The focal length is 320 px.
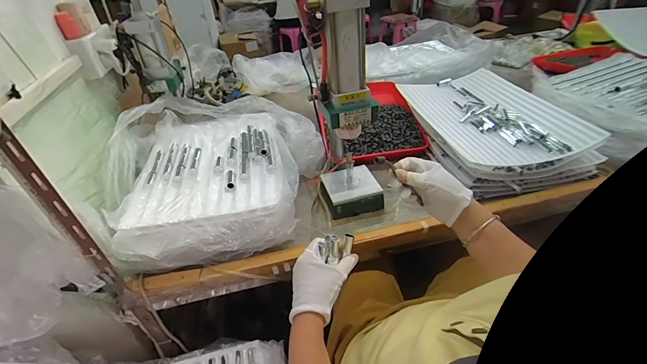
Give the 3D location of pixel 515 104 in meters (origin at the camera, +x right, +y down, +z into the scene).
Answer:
(0.534, -0.215, 0.894)

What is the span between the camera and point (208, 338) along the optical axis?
3.991 feet

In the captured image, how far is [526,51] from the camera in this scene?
151.2 cm

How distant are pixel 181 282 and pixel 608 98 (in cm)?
113.2

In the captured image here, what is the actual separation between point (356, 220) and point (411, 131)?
0.38m

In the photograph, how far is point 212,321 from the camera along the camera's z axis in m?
1.26

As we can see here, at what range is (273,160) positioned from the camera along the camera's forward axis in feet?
2.54

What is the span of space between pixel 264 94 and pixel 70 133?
0.76 m

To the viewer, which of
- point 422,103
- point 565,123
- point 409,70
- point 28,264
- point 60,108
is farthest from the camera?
point 409,70

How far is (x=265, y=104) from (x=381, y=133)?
0.36 metres

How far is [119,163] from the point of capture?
0.72 meters

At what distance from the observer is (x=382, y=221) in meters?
0.74

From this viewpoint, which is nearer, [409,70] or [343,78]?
[343,78]

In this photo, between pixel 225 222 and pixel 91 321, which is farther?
pixel 91 321

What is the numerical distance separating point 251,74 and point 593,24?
161.0cm

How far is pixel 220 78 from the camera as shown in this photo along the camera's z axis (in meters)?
1.39

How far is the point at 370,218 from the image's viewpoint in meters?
0.75

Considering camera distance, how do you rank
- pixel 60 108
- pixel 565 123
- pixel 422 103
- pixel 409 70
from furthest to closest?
pixel 409 70 → pixel 422 103 → pixel 565 123 → pixel 60 108

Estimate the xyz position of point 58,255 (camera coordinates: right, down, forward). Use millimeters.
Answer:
(-400, 110, 486)

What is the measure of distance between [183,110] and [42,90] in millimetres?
378

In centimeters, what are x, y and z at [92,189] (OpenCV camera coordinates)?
(-49.8, 1.7, 69.4)

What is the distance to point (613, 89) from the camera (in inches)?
34.87

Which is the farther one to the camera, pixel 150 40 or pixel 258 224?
pixel 150 40
